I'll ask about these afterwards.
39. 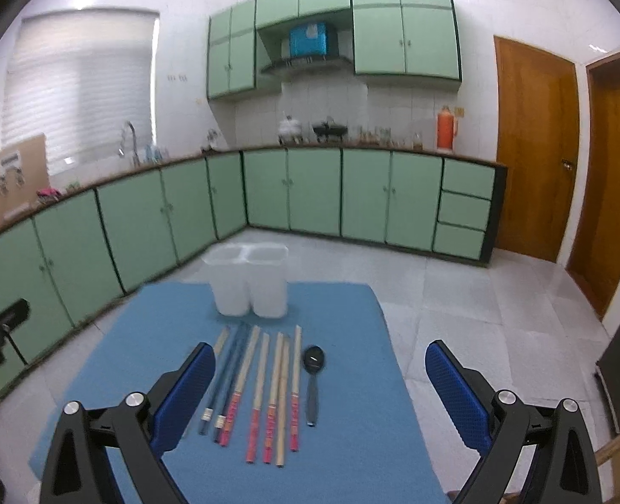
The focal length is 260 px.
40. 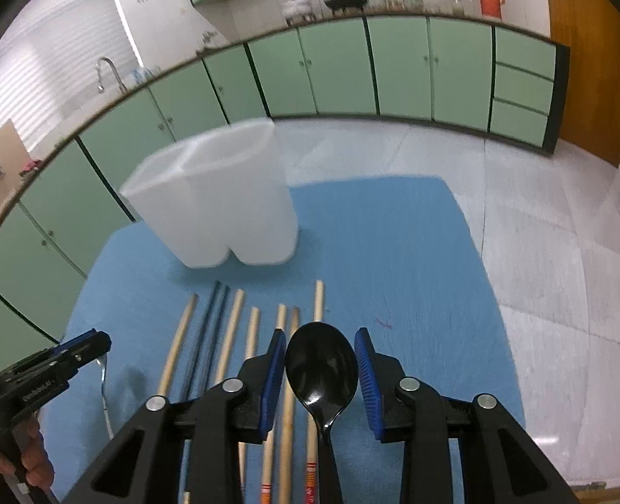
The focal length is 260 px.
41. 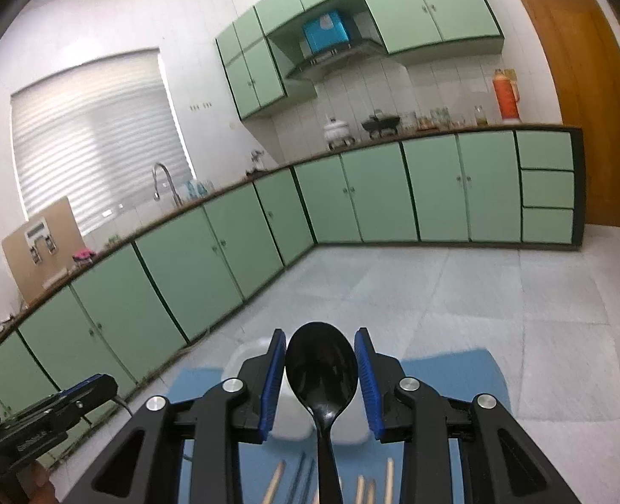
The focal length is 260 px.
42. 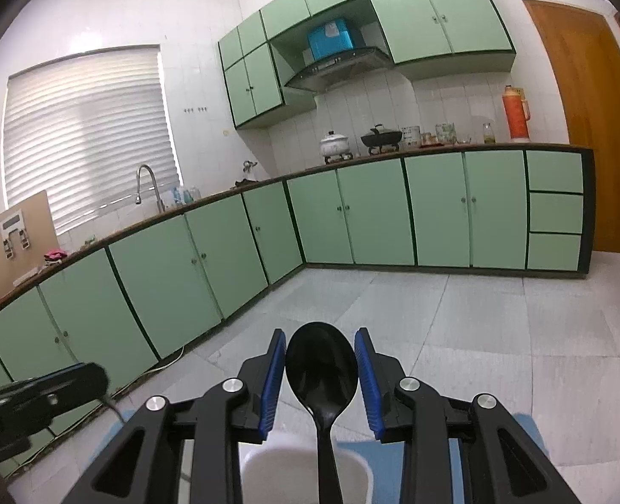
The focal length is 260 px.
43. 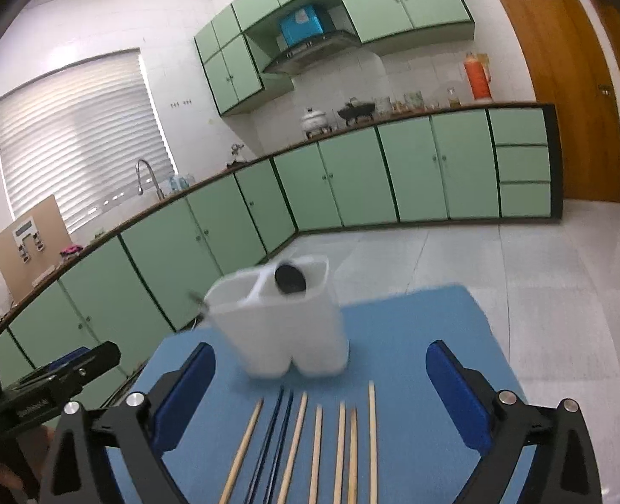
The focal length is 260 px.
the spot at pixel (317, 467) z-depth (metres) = 0.18
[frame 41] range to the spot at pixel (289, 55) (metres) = 1.90
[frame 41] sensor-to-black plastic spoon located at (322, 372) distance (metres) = 0.10
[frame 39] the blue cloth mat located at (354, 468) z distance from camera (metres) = 0.22
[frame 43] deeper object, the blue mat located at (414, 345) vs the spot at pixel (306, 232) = spot at pixel (306, 232)
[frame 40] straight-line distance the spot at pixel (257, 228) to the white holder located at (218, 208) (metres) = 0.04
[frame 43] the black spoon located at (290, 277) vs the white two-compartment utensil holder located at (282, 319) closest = white two-compartment utensil holder
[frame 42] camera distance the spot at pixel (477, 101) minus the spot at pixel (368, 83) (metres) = -0.44
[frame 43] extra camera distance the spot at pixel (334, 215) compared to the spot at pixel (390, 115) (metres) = 0.57
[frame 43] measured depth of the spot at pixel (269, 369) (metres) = 0.30
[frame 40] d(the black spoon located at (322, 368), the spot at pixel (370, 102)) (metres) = 1.81
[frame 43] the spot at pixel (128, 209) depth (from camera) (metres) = 1.62
